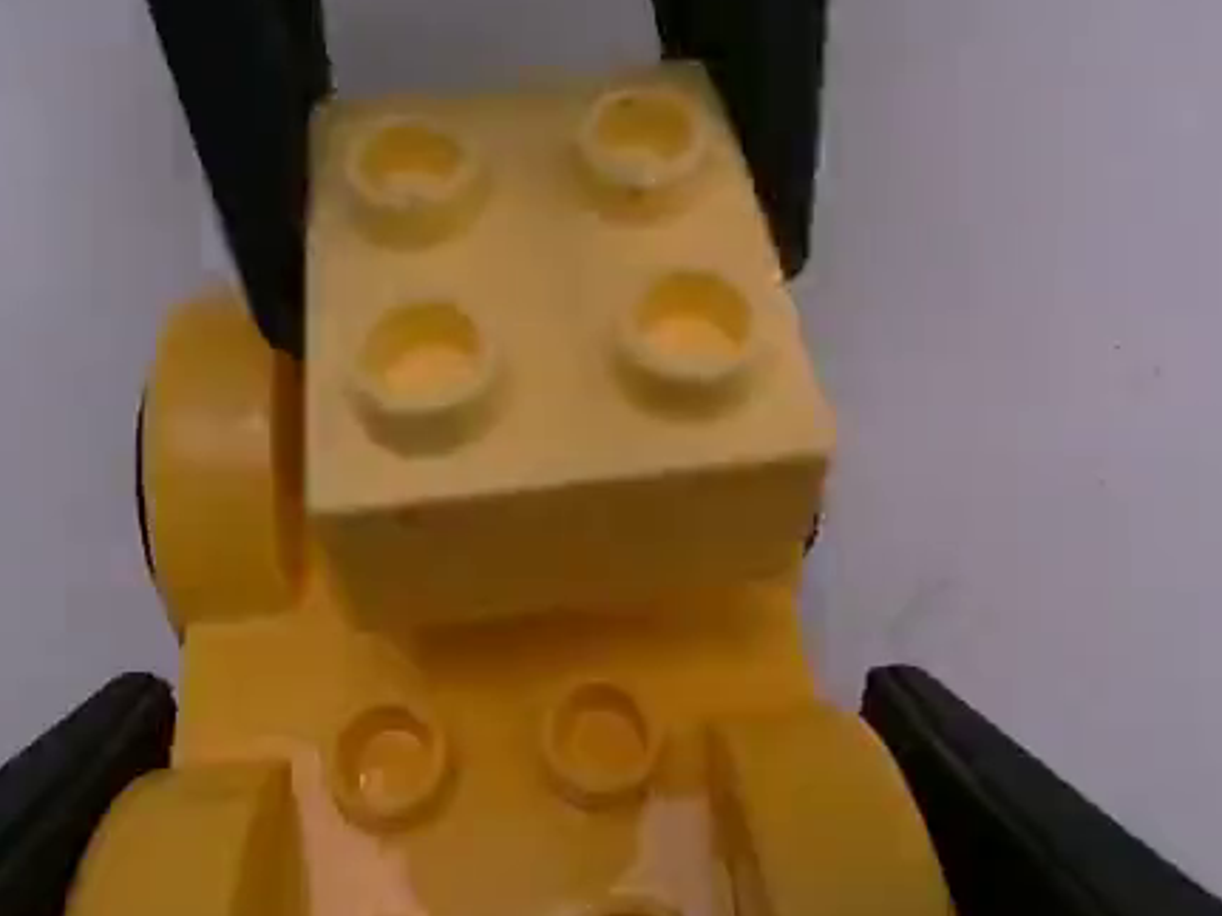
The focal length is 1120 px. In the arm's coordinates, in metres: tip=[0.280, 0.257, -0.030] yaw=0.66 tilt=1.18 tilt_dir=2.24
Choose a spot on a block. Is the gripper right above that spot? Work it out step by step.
Block: pixel (562, 344)
Where the gripper would land: (530, 735)
Gap right in the image ≈ 0.005 m
Gap up in the image ≈ 0.009 m
Image right, in the arm's axes = (cos(yaw), sin(yaw)) = (cos(0.66), sin(0.66)) = (0.790, 0.613)
Image up, in the arm's axes = (-sin(yaw), cos(yaw)) = (-0.613, 0.790)
Move = gap right * image right + gap up * image up = 0.005 * (0.790, 0.613) + 0.009 * (-0.613, 0.790) = (-0.002, 0.010) m
New position = tip + move = (0.280, 0.257) + (-0.002, 0.010) = (0.278, 0.267) m
Distance to move = sqrt((-0.002)^2 + 0.010^2) = 0.010 m
Lined up (within 0.02 m)? 0.010 < 0.02, so yes
